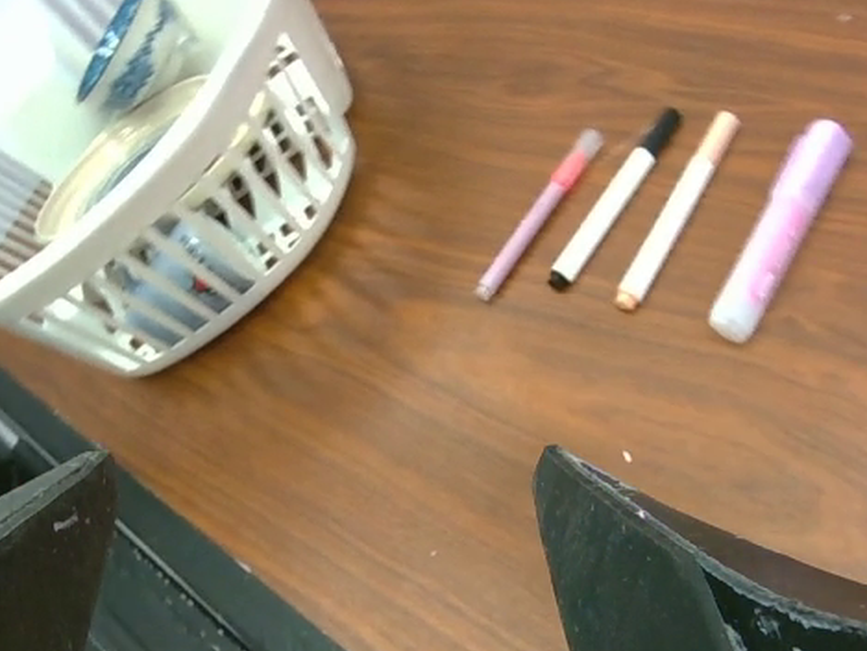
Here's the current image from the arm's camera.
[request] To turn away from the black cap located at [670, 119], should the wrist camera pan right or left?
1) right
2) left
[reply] 2
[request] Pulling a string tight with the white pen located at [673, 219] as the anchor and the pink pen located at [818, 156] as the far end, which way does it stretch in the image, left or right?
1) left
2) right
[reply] 2
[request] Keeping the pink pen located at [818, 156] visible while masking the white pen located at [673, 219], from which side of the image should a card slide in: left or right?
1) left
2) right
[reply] 1
